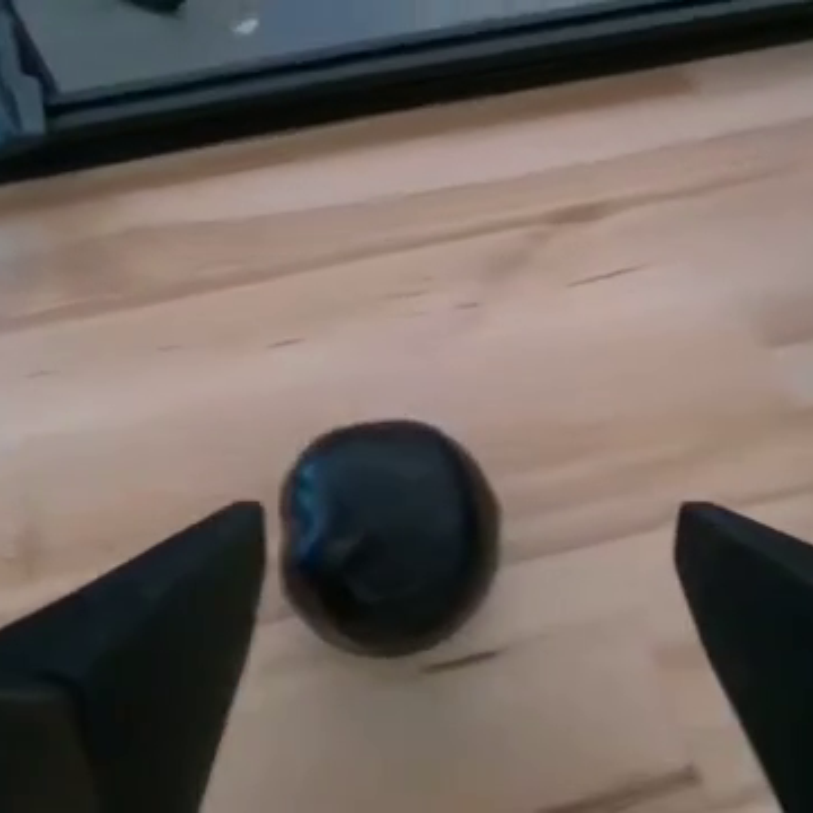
**Question:** What side-to-side motion aligns the claw with the dark round fruit at pixel (387,538)?
**Answer:** Left: 1.5 centimetres

**Question:** How far is it, along the gripper's heading, from the fingertips to the dark round fruit at pixel (387,538)?
**Answer:** 4.8 centimetres

